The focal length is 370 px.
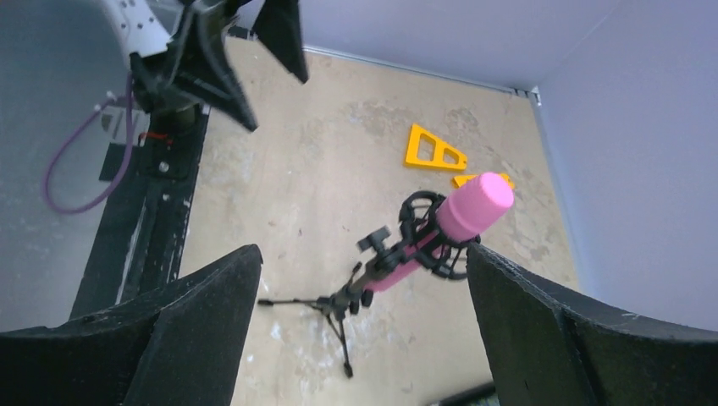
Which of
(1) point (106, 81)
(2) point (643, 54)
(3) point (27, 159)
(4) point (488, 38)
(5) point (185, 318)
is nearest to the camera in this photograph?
(5) point (185, 318)

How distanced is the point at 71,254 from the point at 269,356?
0.29m

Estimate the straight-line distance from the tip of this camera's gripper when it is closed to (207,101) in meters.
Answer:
0.26

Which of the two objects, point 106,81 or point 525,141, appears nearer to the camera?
point 106,81

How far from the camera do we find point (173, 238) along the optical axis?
528 millimetres

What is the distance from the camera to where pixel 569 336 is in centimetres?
7.4

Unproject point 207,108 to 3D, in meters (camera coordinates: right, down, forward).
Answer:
(-0.274, -0.171, 0.630)

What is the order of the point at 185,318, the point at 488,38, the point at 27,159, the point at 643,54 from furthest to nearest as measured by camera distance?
the point at 488,38
the point at 643,54
the point at 27,159
the point at 185,318

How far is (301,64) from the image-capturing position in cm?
38.7

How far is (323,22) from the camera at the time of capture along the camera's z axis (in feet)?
2.49

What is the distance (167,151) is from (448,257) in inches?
18.47

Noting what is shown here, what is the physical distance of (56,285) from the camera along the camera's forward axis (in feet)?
1.51

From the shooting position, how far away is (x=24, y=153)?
512 mm

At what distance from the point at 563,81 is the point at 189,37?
0.85 metres

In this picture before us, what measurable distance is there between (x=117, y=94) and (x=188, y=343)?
653 millimetres

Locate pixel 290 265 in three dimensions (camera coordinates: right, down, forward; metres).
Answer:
(-0.115, 0.087, 0.563)

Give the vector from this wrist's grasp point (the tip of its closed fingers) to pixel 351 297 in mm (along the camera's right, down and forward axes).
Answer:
(-14, 72, 257)

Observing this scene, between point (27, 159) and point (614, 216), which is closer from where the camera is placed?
point (27, 159)

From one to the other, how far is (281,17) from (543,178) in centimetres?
64.9

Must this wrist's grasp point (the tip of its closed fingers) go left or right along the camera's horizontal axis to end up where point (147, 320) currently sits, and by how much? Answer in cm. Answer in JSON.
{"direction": "left", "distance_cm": 4.2}

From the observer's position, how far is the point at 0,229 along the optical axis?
46.7 centimetres

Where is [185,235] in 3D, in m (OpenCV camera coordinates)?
(-0.263, 0.040, 0.535)

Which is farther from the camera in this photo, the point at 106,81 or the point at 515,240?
the point at 515,240

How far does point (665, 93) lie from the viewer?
62.3 centimetres

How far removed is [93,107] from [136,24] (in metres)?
0.19

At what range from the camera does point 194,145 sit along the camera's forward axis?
1.940 ft

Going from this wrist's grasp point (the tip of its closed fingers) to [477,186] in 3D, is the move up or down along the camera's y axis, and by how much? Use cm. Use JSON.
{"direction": "up", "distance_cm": 4.4}
